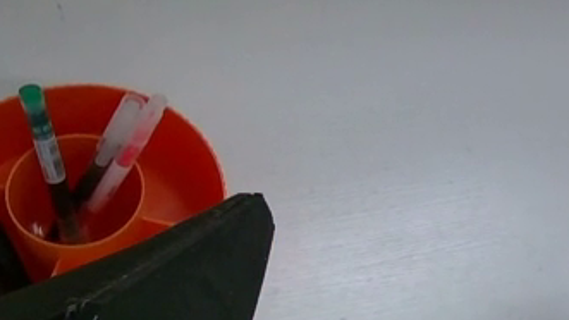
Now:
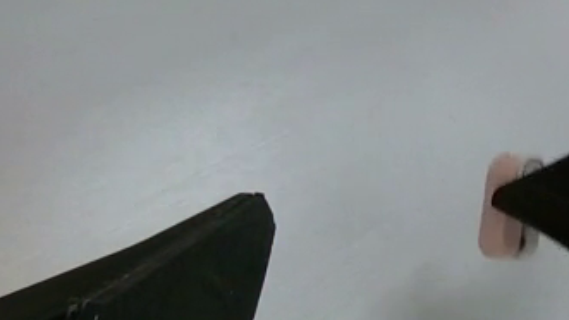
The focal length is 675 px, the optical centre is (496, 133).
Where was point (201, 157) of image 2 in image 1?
[417, 243]
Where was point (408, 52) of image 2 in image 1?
out of view
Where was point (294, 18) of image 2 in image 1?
[522, 144]
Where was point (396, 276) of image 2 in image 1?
out of view
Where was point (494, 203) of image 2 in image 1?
moved
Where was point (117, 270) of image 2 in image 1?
on the gripper
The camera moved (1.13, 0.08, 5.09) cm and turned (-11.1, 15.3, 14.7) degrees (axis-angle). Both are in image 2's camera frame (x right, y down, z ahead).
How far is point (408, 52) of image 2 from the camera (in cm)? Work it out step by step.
Same point in image 1: out of view, so can't triangulate
Depth ≈ 59.1 cm
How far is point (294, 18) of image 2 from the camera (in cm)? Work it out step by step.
Same point in image 1: (522, 144)
Lens distortion: small
Corrected for the turn = (522, 144) rotated by (11.1, -15.3, -14.7) degrees = (324, 28)
Parallax in x = 324 - 294 = 30 px
Pixels from centre = 324 - 496 = -172 px
Depth = (focal length * move right - pixels from centre * move ahead) / parallax = (675 * 1.13 - (-172) * 5.09) / 30 = (762.75 - (-875.48)) / 30 = 1638.23 / 30 = 54.6 cm
